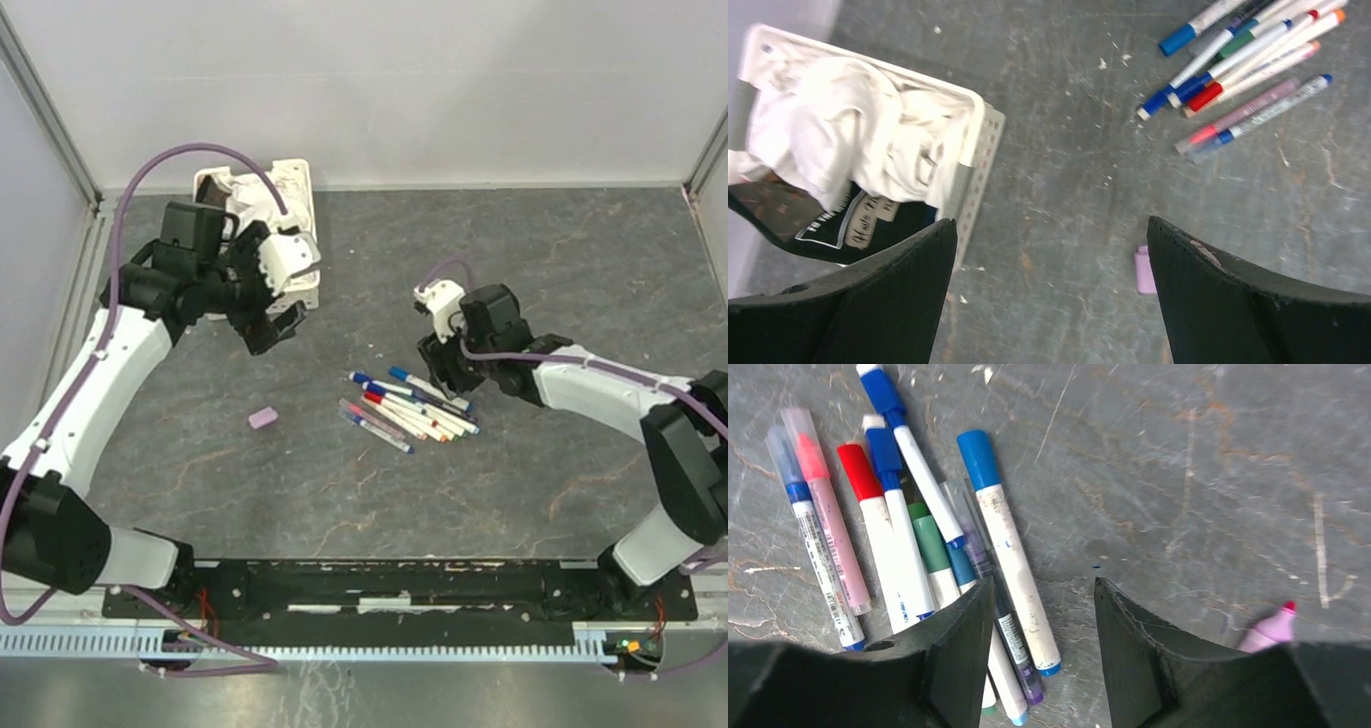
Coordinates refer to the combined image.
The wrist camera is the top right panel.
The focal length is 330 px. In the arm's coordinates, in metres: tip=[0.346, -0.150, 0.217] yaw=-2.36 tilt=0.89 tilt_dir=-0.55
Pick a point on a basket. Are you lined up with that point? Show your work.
Basket: at (982, 129)
Where the gripper would land if it went straight down: (1107, 194)
Error right in the image ≈ -0.110 m
Error up in the image ≈ 0.065 m
Image right, in the arm's axes = (cos(yaw), sin(yaw)) = (cos(-2.36), sin(-2.36)) = (-0.710, -0.704)
Image up, in the arm's axes = (-sin(yaw), cos(yaw)) = (0.704, -0.710)
Move = error right × image right + error up × image up = -0.110 × (-0.710, -0.704) + 0.065 × (0.704, -0.710) = (0.124, 0.031) m
Goal = tip + move = (0.346, -0.150) + (0.124, 0.031) = (0.470, -0.119) m
Length of the move = √(0.124² + 0.031²) = 0.128 m
Lined up (within 0.02 m)? 0.128 ≥ 0.02, so no
